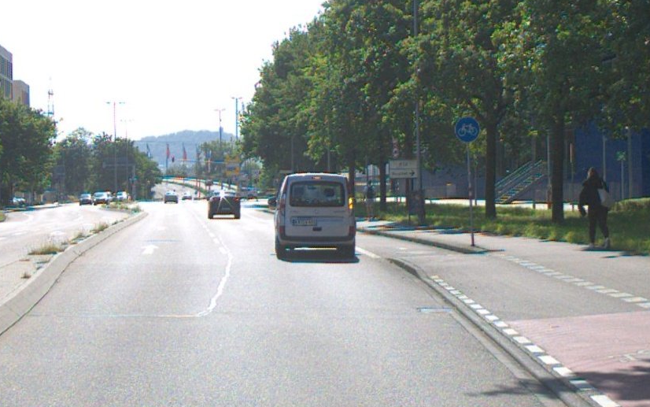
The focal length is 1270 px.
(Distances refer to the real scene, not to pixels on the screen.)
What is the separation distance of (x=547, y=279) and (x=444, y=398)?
33.3 ft

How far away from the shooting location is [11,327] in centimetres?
1358

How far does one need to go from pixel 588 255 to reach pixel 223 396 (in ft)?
50.7

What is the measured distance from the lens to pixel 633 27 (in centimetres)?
2662

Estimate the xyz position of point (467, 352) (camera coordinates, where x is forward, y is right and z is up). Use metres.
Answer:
(11.92, 1.32, -1.32)

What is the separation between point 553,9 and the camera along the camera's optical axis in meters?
36.9

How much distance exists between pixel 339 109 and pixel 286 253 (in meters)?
45.6

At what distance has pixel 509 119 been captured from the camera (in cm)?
5055

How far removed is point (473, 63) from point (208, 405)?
36.8m

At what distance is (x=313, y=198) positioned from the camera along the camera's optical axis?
27.5m

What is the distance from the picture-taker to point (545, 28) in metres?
34.9

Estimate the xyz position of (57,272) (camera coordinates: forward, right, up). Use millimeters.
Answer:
(21318, -4498, -1118)

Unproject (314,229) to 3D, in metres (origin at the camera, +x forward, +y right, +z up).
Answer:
(27.29, -0.23, -0.53)

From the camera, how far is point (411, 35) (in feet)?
164

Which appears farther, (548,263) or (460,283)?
(548,263)

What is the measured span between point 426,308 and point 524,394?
285 inches

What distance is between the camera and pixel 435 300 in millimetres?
17669

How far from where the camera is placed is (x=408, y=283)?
2035 centimetres

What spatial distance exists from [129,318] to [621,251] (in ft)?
40.7
